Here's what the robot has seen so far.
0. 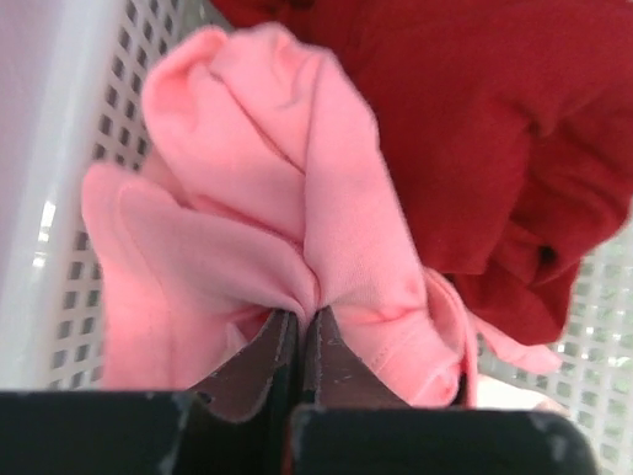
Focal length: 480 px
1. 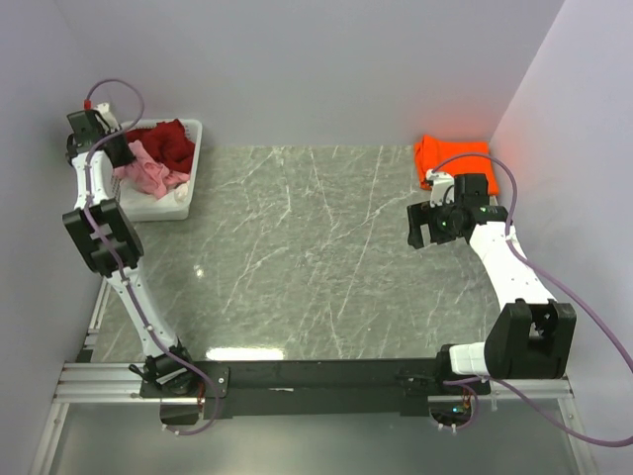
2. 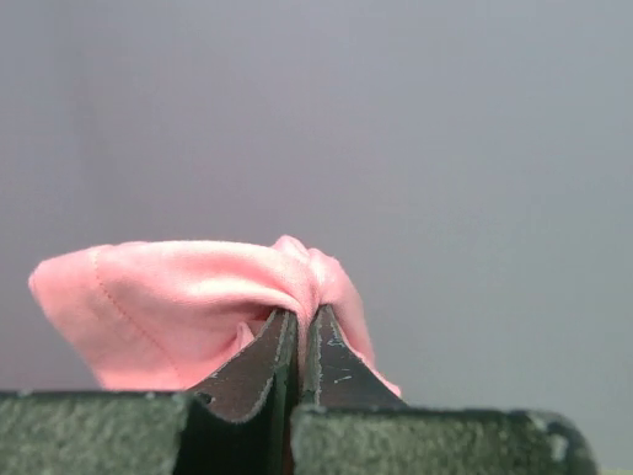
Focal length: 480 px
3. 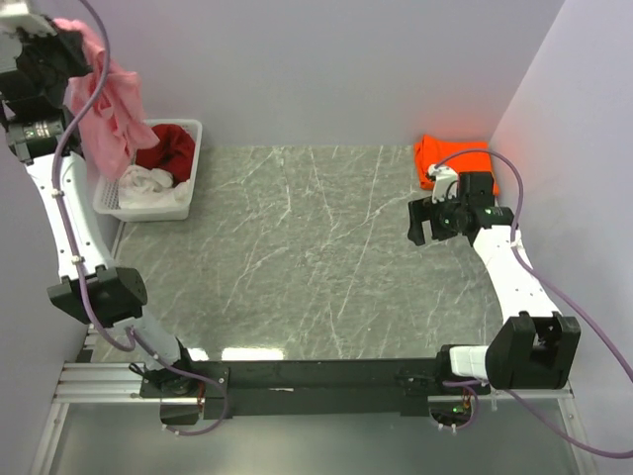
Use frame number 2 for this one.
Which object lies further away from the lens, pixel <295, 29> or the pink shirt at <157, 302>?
pixel <295, 29>
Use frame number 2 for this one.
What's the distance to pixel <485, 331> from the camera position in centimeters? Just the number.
54.0
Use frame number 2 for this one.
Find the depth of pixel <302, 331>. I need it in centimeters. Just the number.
11.9
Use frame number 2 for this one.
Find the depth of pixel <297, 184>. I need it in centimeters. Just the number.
45.5
